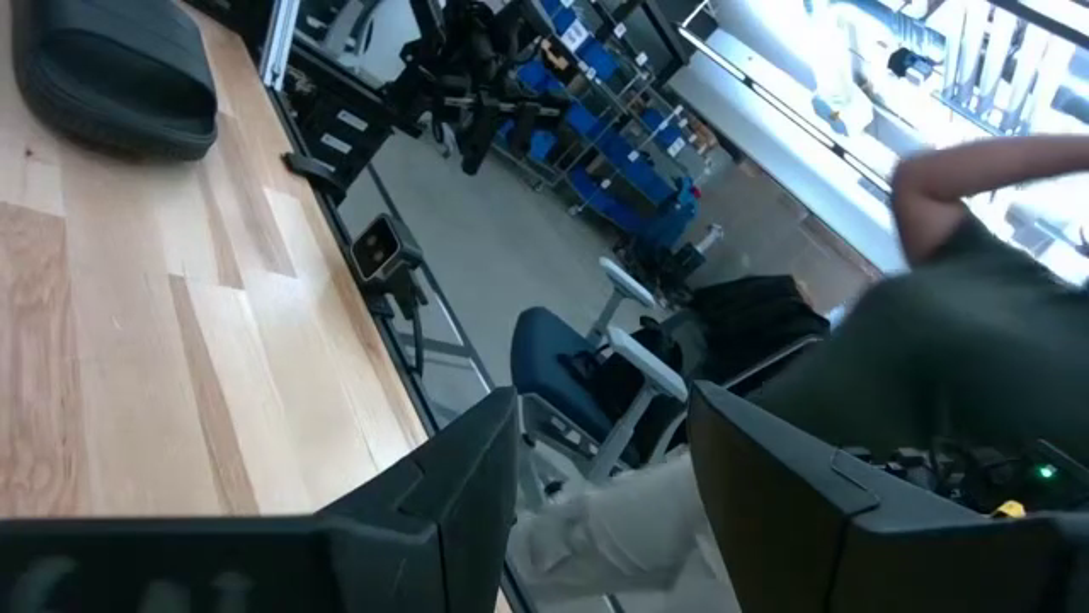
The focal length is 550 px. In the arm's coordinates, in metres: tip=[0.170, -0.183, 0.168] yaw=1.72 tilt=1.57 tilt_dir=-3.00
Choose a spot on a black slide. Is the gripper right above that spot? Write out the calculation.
Black slide: at (111, 62)
Spot straight below the gripper: below the picture
Offset right in the picture ≈ -0.251 m
Offset up in the picture ≈ 0.254 m
Picture right, in the arm's axes = (cos(yaw), sin(yaw)) = (cos(1.72), sin(1.72)) = (-0.149, 0.989)
Picture up, in the arm's axes = (-sin(yaw), cos(yaw)) = (-0.989, -0.149)
Move = offset right * picture right + offset up * picture up = -0.251 * (-0.149, 0.989) + 0.254 * (-0.989, -0.149) = (-0.214, -0.286) m
Goal = tip + move = (0.170, -0.183) + (-0.214, -0.286) = (-0.044, -0.469) m
Distance to move = sqrt((-0.214)^2 + (-0.286)^2) = 0.357 m
Lined up (within 0.02 m)? 0.357 >= 0.02, so no
